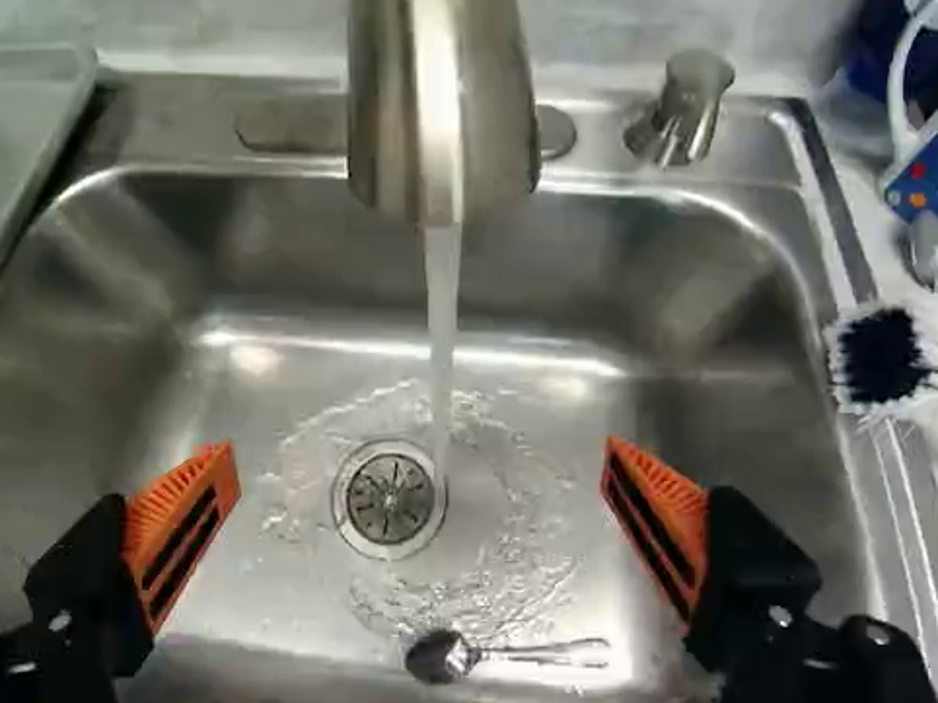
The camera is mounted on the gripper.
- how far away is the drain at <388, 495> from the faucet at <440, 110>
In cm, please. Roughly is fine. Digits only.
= 41
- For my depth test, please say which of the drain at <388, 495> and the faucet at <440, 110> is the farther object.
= drain
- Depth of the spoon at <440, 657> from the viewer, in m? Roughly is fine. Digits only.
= 0.40
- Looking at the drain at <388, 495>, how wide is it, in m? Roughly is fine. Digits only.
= 0.11
